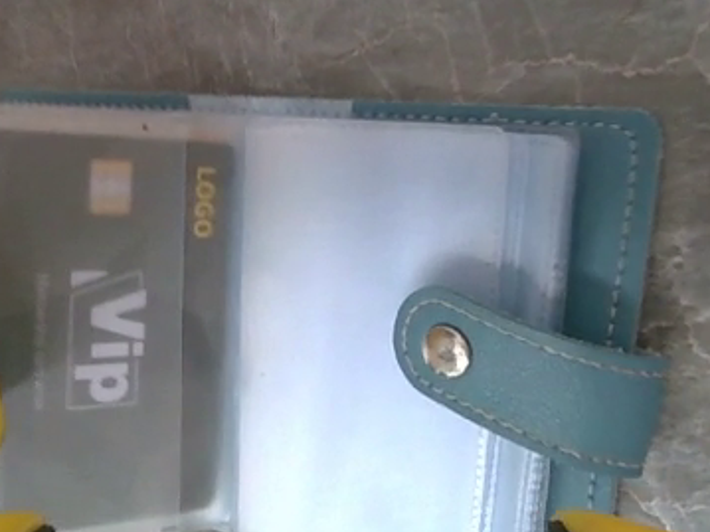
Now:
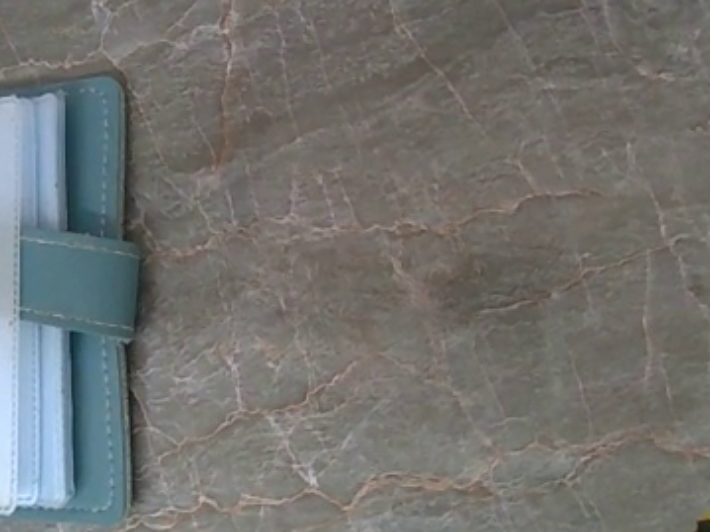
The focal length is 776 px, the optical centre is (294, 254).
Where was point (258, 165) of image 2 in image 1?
out of view
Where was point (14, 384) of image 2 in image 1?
[519, 497]
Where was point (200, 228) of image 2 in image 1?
out of view
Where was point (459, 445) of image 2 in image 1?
out of view
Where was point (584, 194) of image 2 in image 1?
out of view
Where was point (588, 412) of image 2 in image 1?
out of view
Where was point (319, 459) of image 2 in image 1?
out of view
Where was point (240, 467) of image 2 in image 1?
out of view
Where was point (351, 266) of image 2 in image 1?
out of view
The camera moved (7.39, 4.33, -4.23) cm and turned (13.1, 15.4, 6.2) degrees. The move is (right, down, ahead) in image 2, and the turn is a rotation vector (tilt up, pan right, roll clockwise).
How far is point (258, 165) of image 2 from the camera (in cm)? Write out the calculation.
Same point in image 1: out of view, so can't triangulate
Estimated depth ≈ 17.6 cm
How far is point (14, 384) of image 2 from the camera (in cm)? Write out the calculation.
Same point in image 1: (519, 497)
Lens distortion: small
Without the rotation = (519, 497) rotated by (-13.1, -15.4, -6.2) degrees = (351, 677)
Disparity in x = 351 - 14 = 337 px
Pixels from centre = 351 - 294 = 57 px
Depth = (focal length × move right - pixels from centre × move ahead) / disparity = (776 × 7.39 - 57 × (-4.23)) / 337 = (5734.64 - (-241.11)) / 337 = 5975.75 / 337 = 17.7 cm
